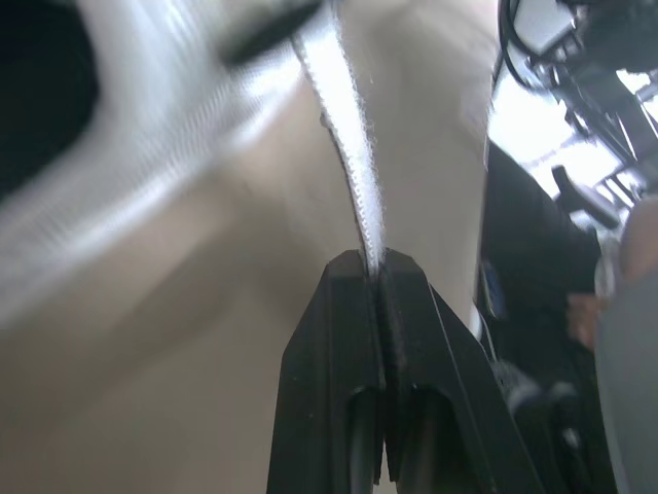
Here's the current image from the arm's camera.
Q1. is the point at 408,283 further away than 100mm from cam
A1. no

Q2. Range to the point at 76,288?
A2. 83mm

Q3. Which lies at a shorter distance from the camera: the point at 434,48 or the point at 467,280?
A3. the point at 467,280

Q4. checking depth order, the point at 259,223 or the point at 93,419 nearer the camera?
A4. the point at 93,419

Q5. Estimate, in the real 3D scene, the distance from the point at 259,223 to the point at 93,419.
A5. 63mm

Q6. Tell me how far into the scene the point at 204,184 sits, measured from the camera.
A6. 111mm

